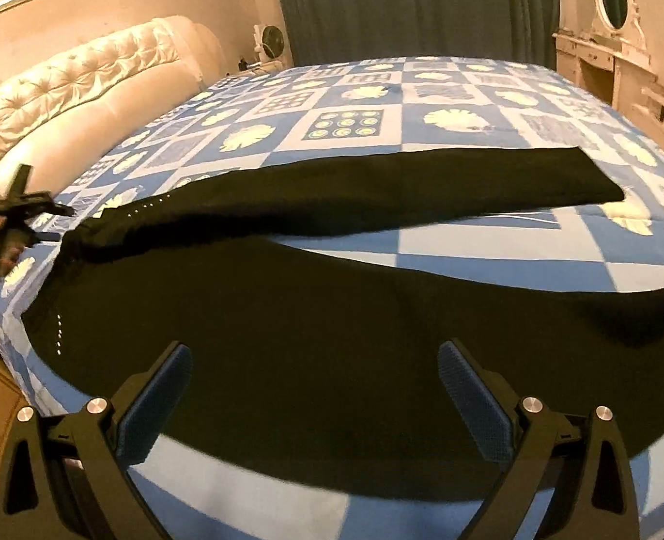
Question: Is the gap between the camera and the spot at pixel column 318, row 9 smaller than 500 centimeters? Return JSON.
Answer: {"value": true}

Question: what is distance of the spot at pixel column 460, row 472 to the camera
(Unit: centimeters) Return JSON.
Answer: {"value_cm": 13.3}

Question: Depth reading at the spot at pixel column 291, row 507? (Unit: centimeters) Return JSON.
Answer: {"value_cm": 13.6}

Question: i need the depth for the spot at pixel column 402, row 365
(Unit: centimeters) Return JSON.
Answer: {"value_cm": 18.7}

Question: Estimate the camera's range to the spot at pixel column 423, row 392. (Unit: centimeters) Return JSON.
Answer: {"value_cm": 17.1}

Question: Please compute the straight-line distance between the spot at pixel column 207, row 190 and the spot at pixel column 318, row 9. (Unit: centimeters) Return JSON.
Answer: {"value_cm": 282.1}

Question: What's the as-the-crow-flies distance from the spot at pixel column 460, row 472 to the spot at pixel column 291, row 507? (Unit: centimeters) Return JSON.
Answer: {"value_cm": 10.1}

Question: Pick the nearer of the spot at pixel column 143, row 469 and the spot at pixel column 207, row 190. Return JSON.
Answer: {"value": "spot at pixel column 143, row 469"}

